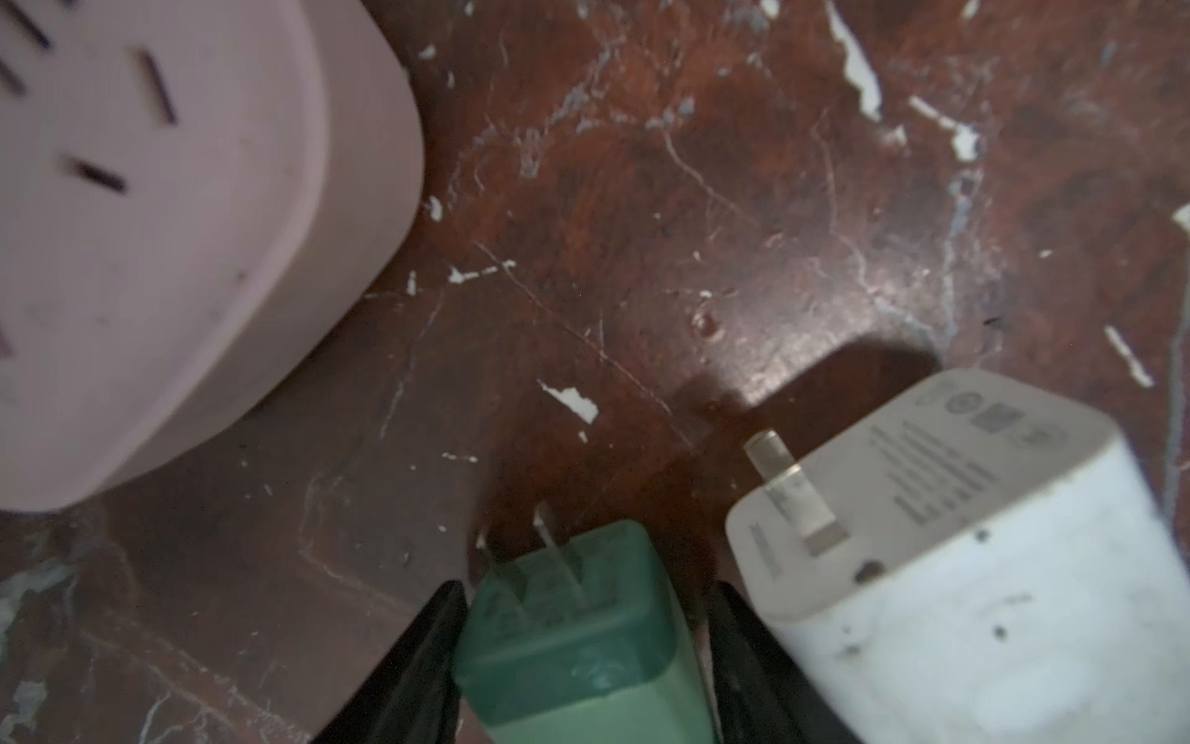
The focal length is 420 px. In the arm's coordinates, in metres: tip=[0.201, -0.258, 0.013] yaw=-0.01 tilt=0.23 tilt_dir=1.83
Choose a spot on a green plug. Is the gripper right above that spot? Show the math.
Green plug: at (576, 662)
Spot straight below the gripper: (589, 612)
Error right in the image ~ -0.001 m
Error up in the image ~ 0.008 m, after correcting for the viewing angle (in raw pixels, the point is below the landing spot)
Image right, in the arm's axes = (cos(yaw), sin(yaw)) = (cos(-0.01), sin(-0.01)) = (1.000, -0.010)
Image up, in the arm's axes = (-sin(yaw), cos(yaw)) = (0.010, 1.000)
Move = error right * image right + error up * image up = -0.001 * (1.000, -0.010) + 0.008 * (0.010, 1.000) = (-0.001, 0.008) m
Goal = tip + move = (0.201, -0.258) + (-0.001, 0.008) = (0.200, -0.250) m
Distance to move = sqrt((-0.001)**2 + 0.008**2) = 0.008 m
Lined up (within 0.02 m)? 0.008 < 0.02, so yes
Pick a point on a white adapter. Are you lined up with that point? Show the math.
White adapter: at (964, 571)
Spot straight below the gripper: (589, 612)
Error right in the image ~ 0.055 m
Error up in the image ~ 0.033 m
Image right, in the arm's axes = (cos(yaw), sin(yaw)) = (cos(-0.01), sin(-0.01)) = (1.000, -0.010)
Image up, in the arm's axes = (-sin(yaw), cos(yaw)) = (0.010, 1.000)
Move = error right * image right + error up * image up = 0.055 * (1.000, -0.010) + 0.033 * (0.010, 1.000) = (0.055, 0.032) m
Goal = tip + move = (0.201, -0.258) + (0.055, 0.032) = (0.256, -0.226) m
Distance to move = sqrt(0.055**2 + 0.032**2) = 0.064 m
Lined up (within 0.02 m)? 0.064 >= 0.02, so no
